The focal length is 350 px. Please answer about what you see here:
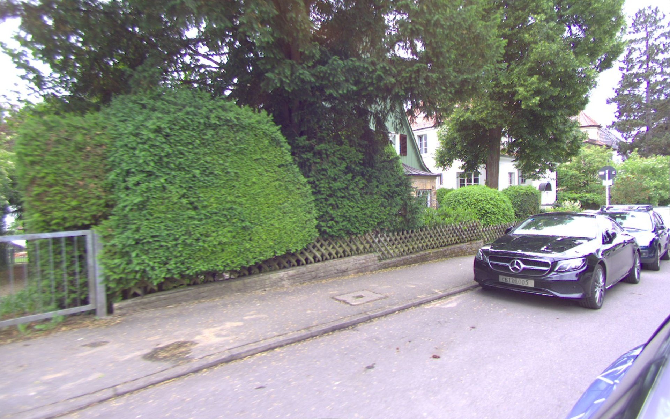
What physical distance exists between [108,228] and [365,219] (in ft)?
15.2

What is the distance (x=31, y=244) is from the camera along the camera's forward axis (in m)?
4.56

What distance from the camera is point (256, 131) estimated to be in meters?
5.43

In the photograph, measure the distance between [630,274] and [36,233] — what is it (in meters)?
9.98

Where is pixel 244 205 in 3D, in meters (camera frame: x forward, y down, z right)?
(5.44, 0.00, -1.35)

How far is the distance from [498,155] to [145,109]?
19910mm

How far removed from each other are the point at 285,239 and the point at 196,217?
1.59 meters

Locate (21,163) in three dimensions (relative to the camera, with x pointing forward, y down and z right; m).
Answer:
(4.15, -0.49, -3.71)

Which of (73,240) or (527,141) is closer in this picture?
(73,240)

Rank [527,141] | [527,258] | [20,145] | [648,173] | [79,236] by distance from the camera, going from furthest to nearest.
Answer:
[648,173] > [527,141] > [527,258] > [79,236] > [20,145]

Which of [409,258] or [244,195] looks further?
[409,258]

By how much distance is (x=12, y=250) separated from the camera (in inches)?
157

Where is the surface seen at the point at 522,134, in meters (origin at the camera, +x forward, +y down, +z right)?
(19.68, -3.90, 10.88)

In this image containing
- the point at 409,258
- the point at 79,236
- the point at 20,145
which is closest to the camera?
the point at 20,145

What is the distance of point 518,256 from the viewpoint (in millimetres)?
5535

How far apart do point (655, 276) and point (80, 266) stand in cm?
1100

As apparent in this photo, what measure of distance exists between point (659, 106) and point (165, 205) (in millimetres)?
51400

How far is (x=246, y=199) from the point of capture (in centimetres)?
548

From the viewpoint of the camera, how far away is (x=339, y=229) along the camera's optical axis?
22.9 feet

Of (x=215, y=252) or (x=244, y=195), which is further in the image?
(x=244, y=195)

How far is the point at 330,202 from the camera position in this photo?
6891 millimetres

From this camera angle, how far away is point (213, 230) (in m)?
5.13

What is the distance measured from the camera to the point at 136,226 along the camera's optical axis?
4.49m
